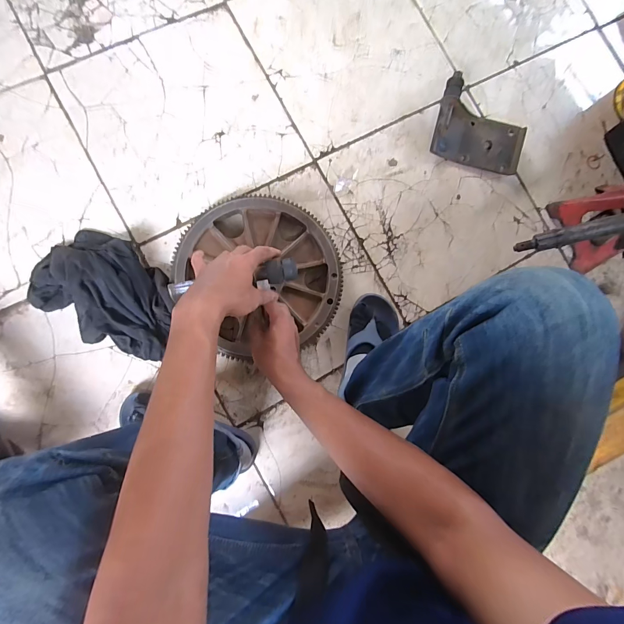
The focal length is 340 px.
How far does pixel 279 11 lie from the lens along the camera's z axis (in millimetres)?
731

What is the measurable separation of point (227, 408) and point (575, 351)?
56.2 centimetres

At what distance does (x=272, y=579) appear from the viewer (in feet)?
1.022

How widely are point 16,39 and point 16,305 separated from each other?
1.771 ft

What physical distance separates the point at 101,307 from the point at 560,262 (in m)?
0.948

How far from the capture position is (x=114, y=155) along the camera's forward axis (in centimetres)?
67.7

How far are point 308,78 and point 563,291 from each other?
2.322 ft

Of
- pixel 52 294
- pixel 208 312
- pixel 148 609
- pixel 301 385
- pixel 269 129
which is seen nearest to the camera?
pixel 148 609

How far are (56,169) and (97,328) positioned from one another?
336 mm

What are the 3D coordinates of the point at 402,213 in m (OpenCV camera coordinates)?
(0.196, -0.213, 0.728)

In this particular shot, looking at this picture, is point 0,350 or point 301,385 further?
point 0,350

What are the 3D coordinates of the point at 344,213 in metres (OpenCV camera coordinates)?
(0.070, -0.209, 0.717)

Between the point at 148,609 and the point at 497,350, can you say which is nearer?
the point at 148,609

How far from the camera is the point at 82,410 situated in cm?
62.7

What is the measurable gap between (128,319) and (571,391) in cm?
64.1

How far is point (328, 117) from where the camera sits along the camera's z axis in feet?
2.386

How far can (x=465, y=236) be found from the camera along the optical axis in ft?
2.438

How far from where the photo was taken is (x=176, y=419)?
0.851 feet

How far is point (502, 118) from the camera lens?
0.767 m

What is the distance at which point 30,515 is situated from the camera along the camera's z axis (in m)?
0.218

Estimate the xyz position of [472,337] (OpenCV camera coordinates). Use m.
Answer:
(0.144, 0.023, 0.301)

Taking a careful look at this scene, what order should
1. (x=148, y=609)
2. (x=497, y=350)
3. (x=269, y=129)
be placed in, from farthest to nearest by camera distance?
(x=269, y=129) → (x=497, y=350) → (x=148, y=609)

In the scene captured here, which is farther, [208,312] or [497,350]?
[208,312]
